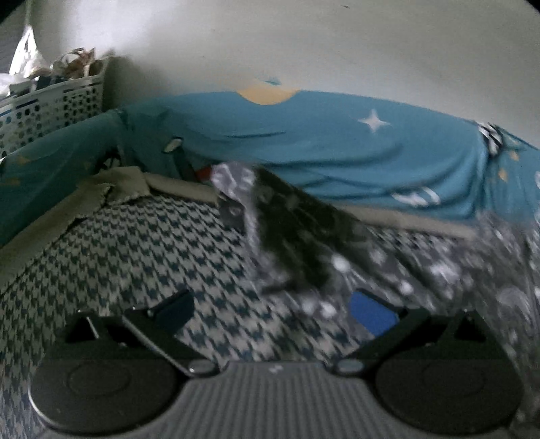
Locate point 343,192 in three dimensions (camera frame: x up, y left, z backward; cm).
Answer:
(5.9, -10.0, -36.3)

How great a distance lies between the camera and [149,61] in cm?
44.4

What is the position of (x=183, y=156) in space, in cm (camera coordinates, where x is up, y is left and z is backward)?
(13.9, 17.1, -42.9)

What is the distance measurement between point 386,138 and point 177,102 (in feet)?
1.23

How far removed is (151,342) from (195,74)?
0.54 metres

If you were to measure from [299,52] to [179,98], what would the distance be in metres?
0.24

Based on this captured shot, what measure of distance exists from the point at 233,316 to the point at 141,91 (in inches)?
23.06

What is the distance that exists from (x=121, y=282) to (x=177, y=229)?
112 millimetres

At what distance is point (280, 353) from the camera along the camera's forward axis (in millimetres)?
188

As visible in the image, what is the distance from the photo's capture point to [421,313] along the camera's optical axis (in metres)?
0.08

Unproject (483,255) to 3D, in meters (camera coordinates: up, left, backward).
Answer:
(-0.025, -0.219, -0.198)

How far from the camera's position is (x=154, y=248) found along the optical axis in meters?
0.29

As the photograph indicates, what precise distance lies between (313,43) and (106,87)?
0.57m

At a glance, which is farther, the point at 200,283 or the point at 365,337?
the point at 200,283

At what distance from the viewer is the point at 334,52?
0.35 metres

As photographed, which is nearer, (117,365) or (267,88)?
(117,365)

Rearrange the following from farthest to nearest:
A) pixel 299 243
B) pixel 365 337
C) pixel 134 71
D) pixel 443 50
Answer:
pixel 134 71
pixel 443 50
pixel 299 243
pixel 365 337

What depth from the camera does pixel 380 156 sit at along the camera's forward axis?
331 millimetres

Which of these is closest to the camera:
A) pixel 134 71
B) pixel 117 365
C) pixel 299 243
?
pixel 117 365

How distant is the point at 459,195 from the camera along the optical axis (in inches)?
11.80

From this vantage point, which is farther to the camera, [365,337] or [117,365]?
[365,337]

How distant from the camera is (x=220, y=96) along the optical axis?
0.39 meters

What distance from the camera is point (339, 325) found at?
0.21 metres
